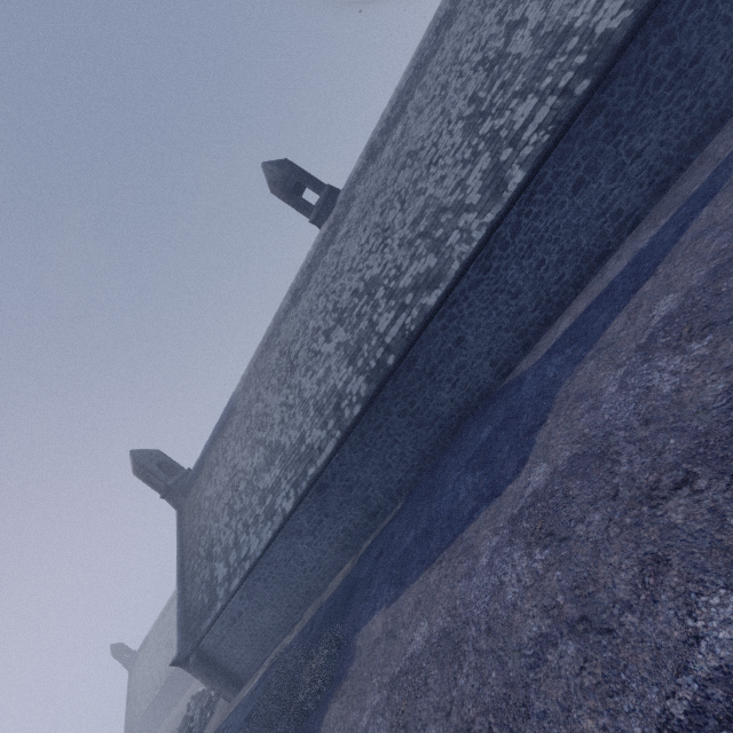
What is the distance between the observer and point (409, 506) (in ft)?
36.5

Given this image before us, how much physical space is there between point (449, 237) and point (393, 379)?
4444mm

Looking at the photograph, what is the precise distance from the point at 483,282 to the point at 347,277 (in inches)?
238

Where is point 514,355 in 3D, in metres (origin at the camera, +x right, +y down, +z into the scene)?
(4.16, -0.30, 10.27)

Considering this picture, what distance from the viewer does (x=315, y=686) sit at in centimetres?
805

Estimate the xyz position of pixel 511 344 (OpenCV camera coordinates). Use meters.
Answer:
(4.04, -0.62, 10.21)

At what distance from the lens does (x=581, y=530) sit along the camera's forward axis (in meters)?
4.41

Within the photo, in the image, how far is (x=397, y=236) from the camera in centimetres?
1248

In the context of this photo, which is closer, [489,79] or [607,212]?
[607,212]

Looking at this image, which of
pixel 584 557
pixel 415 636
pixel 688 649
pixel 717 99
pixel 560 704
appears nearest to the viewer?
pixel 688 649

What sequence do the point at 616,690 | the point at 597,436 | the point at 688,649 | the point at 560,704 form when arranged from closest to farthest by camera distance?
the point at 688,649 < the point at 616,690 < the point at 560,704 < the point at 597,436

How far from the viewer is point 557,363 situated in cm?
803

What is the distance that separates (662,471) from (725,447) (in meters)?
0.62

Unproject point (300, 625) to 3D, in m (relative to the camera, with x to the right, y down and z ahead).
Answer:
(-2.52, 9.94, 14.04)

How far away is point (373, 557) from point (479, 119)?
13.4 m

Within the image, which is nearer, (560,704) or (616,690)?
(616,690)

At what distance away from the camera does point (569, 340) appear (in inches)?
322

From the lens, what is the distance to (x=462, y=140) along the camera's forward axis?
1111cm

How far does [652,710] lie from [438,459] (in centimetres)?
882

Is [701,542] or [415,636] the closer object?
[701,542]

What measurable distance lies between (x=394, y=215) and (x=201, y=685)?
44459 millimetres

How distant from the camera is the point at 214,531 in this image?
17922 mm

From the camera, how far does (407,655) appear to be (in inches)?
240
